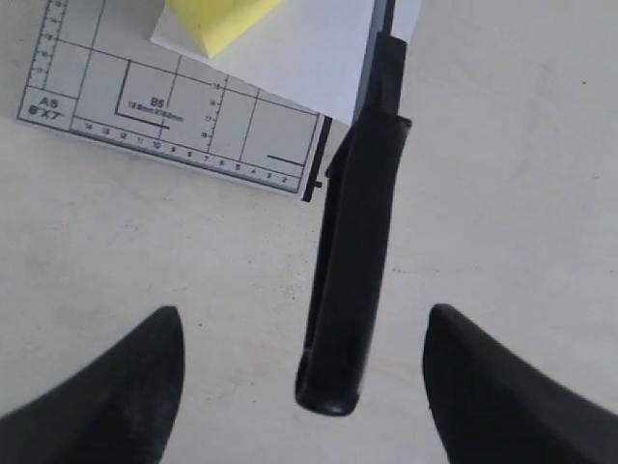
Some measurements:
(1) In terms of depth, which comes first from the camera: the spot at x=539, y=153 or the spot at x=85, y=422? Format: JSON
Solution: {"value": "spot at x=85, y=422"}
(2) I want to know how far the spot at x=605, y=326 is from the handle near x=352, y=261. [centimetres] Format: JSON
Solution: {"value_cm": 34.8}
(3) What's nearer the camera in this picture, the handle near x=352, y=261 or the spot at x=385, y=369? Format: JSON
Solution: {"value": "handle near x=352, y=261"}
